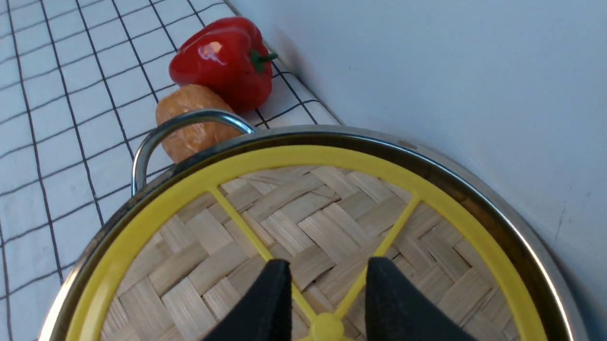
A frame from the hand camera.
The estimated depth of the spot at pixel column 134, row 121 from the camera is 43.5cm.
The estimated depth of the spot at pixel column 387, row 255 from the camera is 22.8cm.
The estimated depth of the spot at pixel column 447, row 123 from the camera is 26.5cm.
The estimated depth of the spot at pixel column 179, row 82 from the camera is 38.4cm.
